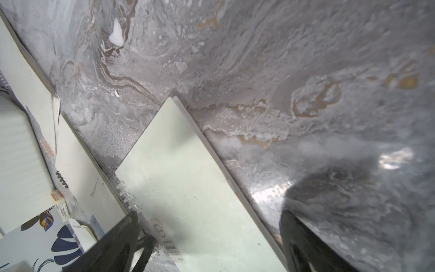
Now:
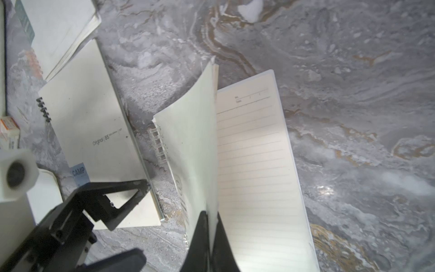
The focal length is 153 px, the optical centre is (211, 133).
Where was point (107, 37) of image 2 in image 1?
[66, 109]
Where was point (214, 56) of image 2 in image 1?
[116, 89]
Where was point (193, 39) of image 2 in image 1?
[100, 82]
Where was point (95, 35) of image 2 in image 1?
[61, 110]
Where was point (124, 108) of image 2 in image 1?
[95, 159]
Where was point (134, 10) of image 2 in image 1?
[68, 80]
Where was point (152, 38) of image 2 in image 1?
[83, 96]
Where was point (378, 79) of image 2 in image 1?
[231, 35]
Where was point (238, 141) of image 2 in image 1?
[163, 159]
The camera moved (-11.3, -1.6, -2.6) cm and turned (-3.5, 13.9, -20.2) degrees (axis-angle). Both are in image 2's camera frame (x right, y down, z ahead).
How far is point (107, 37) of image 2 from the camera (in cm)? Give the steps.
Match in image 1: (66, 109)
Lens distortion: small, but non-square pixels can throw off triangulation
Depth by eye ≈ 20.3 cm
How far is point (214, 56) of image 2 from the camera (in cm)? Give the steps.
Match in image 1: (116, 89)
Lens distortion: small, but non-square pixels can throw off triangulation
Depth by eye ≈ 15.4 cm
